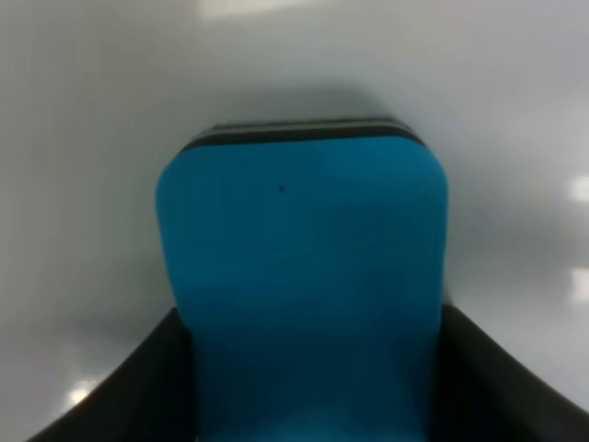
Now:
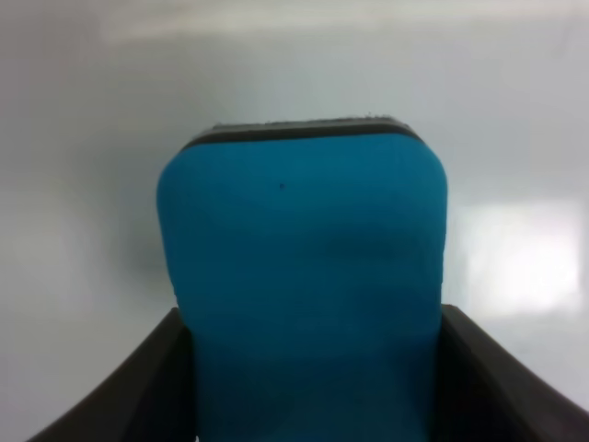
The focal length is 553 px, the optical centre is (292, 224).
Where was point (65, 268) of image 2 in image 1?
out of view
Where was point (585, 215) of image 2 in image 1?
out of view
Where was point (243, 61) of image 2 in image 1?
out of view
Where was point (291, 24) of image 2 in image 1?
out of view
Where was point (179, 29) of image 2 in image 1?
out of view
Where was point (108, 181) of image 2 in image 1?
out of view
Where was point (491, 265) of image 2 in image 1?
out of view
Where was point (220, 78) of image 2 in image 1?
out of view
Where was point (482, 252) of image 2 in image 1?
out of view
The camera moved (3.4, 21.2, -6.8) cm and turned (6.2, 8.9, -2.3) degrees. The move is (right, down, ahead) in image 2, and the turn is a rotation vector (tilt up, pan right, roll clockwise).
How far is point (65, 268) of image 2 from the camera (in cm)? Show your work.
In image 1: out of view, so can't triangulate
Depth ~ 23.4 cm
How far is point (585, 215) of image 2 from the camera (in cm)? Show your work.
In image 1: out of view, so can't triangulate
Depth ~ 22.8 cm
